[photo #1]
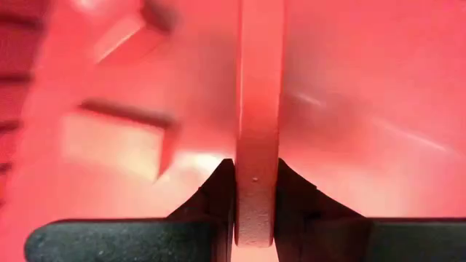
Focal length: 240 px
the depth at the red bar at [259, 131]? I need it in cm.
7.6 cm.
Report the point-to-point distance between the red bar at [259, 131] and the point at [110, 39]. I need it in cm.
10.0 cm.
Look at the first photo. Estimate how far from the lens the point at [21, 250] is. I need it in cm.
18.3 cm.
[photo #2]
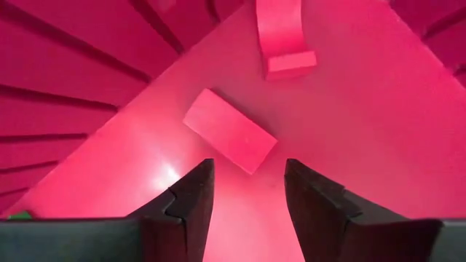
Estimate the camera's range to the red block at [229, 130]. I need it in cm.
16.0 cm.
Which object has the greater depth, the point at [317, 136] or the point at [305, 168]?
The point at [317, 136].
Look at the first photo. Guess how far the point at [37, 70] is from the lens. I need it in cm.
14.7 cm.
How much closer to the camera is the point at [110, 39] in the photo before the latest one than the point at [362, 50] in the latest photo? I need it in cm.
4.1 cm.
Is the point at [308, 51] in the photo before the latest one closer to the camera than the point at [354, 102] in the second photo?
Yes.
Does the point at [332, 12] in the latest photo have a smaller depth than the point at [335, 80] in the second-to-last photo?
No.
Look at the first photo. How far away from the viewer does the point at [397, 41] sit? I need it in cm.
11.9 cm.
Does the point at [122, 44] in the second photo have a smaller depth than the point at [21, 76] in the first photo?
Yes.
